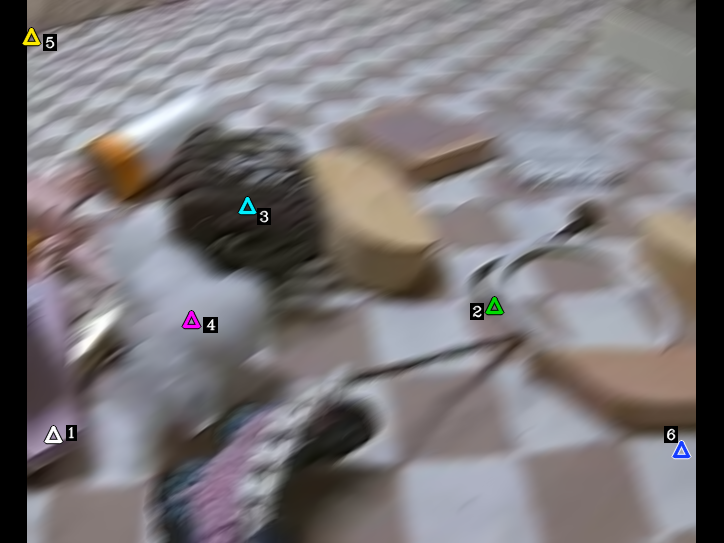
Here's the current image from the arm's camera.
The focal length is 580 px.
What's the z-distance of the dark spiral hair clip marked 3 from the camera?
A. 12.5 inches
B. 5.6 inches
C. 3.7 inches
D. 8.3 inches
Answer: D. 8.3 inches
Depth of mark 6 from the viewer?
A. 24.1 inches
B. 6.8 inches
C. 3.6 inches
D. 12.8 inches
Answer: B. 6.8 inches
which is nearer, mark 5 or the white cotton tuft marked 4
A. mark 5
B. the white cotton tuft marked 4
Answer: B. the white cotton tuft marked 4
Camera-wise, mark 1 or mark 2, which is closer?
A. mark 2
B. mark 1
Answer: B. mark 1
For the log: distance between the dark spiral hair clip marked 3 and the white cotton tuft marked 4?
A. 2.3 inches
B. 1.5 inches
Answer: A. 2.3 inches
